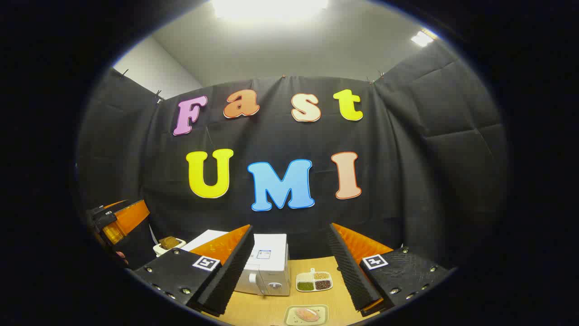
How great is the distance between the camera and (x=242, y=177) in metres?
0.732

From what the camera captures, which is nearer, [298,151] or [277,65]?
[298,151]

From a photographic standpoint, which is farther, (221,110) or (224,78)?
(224,78)

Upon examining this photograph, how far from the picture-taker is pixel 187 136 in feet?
2.354

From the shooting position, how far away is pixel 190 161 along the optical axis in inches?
27.77

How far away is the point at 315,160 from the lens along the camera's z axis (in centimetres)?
76.0

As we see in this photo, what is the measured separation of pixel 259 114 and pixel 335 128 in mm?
447

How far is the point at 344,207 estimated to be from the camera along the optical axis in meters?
0.735

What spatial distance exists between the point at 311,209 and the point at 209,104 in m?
0.966

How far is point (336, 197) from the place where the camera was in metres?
0.741

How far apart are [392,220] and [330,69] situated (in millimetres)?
2155

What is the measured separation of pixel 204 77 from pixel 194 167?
6.333ft

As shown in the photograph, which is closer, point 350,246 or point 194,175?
point 350,246

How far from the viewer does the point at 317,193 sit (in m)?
0.740

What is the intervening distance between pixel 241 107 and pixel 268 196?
61.1 cm

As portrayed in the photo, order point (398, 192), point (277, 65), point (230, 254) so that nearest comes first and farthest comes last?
point (230, 254) < point (398, 192) < point (277, 65)

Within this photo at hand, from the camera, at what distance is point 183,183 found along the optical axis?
68.5 centimetres

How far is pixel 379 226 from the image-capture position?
27.81 inches

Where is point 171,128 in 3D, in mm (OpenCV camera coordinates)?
(-818, -294, 706)

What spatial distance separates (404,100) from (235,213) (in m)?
1.249

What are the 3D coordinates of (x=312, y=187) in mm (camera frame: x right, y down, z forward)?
(115, 128, 743)

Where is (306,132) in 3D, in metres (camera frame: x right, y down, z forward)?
(0.091, -0.208, 0.775)

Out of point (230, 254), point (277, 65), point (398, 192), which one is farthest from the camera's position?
point (277, 65)
